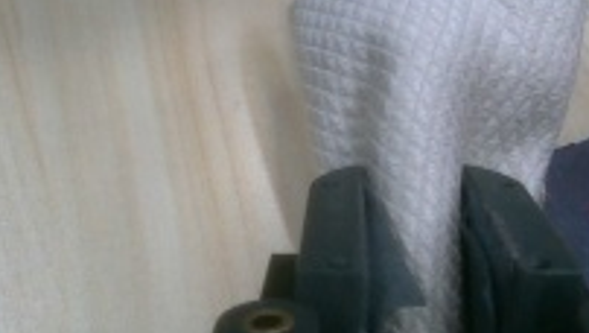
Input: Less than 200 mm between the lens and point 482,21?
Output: yes
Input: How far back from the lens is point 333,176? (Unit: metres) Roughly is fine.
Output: Its depth is about 0.09 m.
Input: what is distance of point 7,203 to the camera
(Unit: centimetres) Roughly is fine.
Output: Maybe 13 cm.
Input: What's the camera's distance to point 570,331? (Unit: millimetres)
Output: Maybe 66 mm.
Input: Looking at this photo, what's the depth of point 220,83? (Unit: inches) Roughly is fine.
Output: It's roughly 5 in from the lens.
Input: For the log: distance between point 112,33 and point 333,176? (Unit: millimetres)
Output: 79 mm or so.
